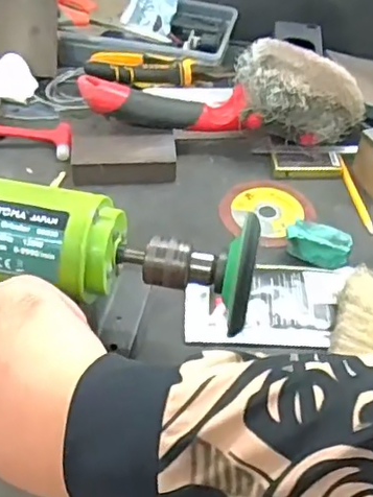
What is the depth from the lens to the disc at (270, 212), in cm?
57.5
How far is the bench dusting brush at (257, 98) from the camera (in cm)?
60.8
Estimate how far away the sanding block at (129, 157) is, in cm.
59.5
